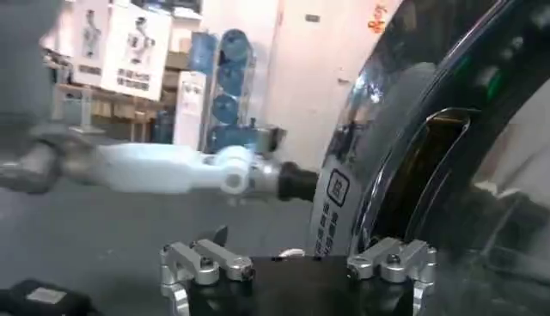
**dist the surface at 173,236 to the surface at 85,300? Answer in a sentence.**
My estimate is 2.0 feet.

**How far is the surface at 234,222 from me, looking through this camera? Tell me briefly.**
Estimated at 5.8 feet.

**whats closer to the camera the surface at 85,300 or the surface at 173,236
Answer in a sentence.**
That's the surface at 85,300.

